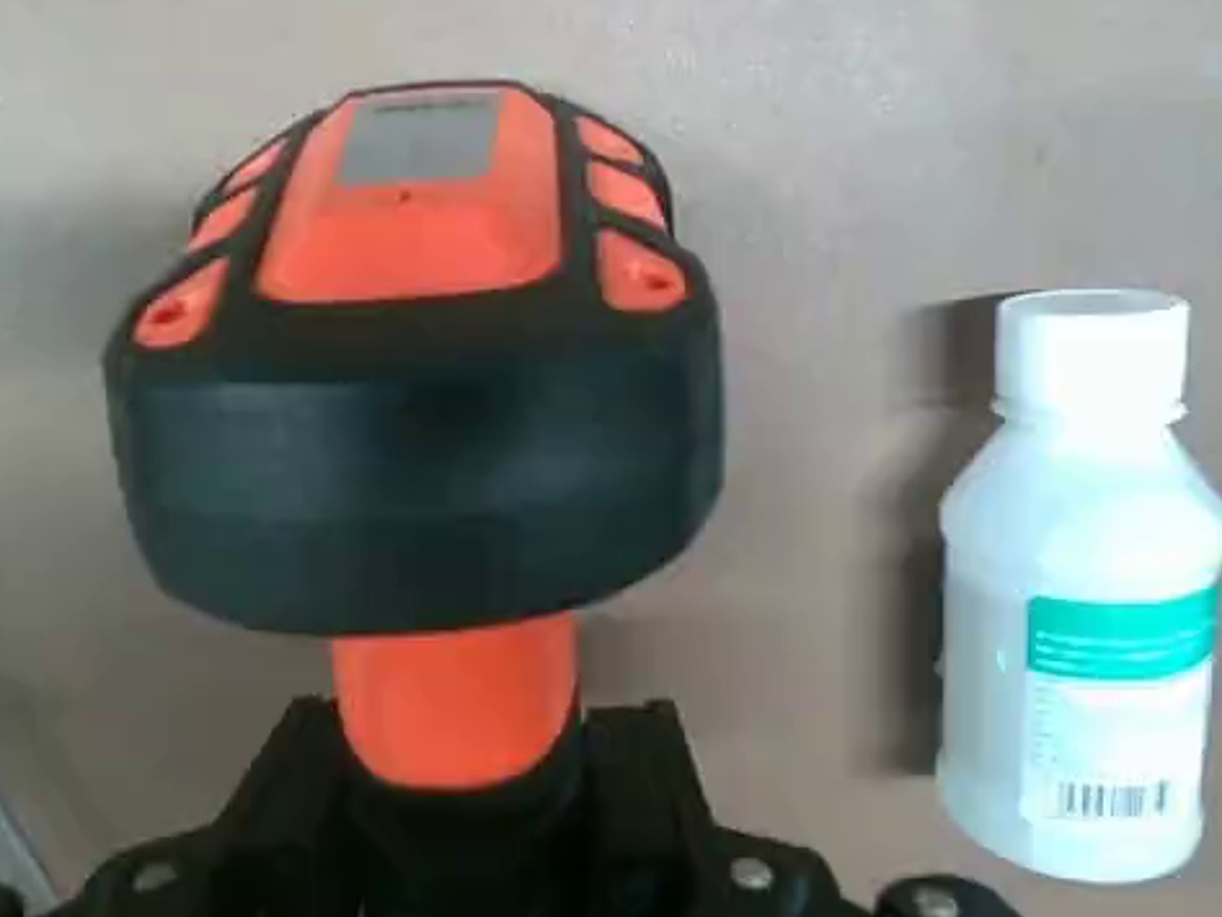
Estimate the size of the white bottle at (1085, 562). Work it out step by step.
Physical span ≈ 10.3 cm
Edge pixels: (1082, 879), (1088, 290)
Span in the image = √((1088 - 1082)² + (879 - 290)²) = 589 px
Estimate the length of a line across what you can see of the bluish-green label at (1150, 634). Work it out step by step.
Physical span ≈ 3.0 cm
Edge pixels: (1030, 642), (1216, 631)
Span in the image = √((1216 - 1030)² + (642 - 631)²) = 186 px
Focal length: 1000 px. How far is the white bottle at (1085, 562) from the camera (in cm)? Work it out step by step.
Distance from the camera = focal length · physical span / span in the image = 1000 · 10.3 / 589 = 17.5 cm
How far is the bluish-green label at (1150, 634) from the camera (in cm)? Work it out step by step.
Distance from the camera = focal length · physical span / span in the image = 1000 · 3.0 / 186 = 16.1 cm
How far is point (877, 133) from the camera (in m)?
0.180
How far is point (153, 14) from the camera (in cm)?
17.3
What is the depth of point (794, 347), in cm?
19.1
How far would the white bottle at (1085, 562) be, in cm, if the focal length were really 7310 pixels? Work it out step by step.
Distance from the camera = focal length · physical span / span in the image = 7310 · 10.3 / 589 = 127.8 cm
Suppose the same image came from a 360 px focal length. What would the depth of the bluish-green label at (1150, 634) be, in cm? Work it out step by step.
Distance from the camera = focal length · physical span / span in the image = 360 · 3.0 / 186 = 5.8 cm
